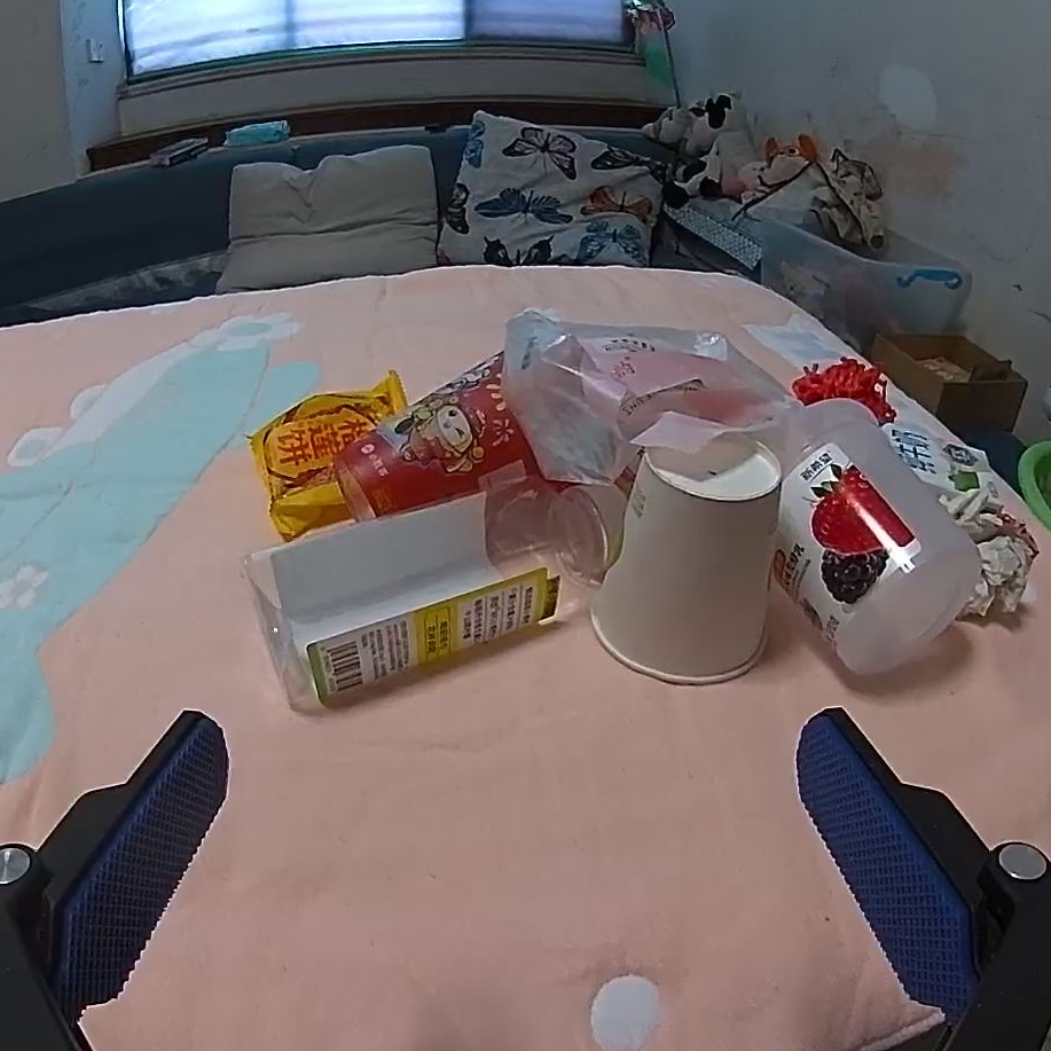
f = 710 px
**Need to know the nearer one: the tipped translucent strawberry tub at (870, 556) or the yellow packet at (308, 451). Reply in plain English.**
In this photo, of the tipped translucent strawberry tub at (870, 556) and the yellow packet at (308, 451), the one closer to the camera is the tipped translucent strawberry tub.

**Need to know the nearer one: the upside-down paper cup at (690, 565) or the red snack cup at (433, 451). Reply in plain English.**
In this photo, of the upside-down paper cup at (690, 565) and the red snack cup at (433, 451), the one closer to the camera is the upside-down paper cup.

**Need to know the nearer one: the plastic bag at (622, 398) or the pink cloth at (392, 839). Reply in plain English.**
In this photo, of the plastic bag at (622, 398) and the pink cloth at (392, 839), the one closer to the camera is the pink cloth.

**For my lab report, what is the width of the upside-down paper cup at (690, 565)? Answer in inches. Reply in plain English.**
The width of the upside-down paper cup at (690, 565) is 2 inches.

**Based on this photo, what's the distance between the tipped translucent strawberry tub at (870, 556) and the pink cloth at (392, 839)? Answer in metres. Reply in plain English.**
The segment joining the tipped translucent strawberry tub at (870, 556) and the pink cloth at (392, 839) has a length of 0.20 metres.

